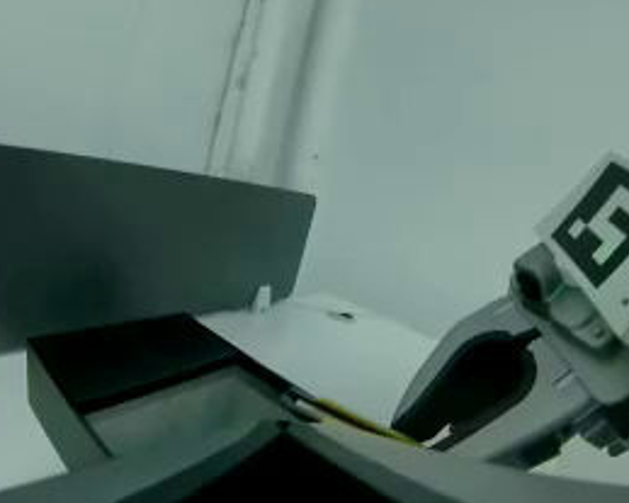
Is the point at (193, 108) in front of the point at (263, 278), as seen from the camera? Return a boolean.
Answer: True
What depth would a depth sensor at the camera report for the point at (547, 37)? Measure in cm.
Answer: About 72.2 centimeters
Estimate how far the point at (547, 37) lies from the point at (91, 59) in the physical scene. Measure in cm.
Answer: About 94.7 centimeters
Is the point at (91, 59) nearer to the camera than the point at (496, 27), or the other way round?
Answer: The point at (91, 59)
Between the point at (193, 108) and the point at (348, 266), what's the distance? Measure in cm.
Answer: About 57.4 centimeters
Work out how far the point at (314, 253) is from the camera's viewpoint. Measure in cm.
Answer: About 103.6 centimeters
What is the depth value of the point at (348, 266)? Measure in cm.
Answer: About 99.1 centimeters
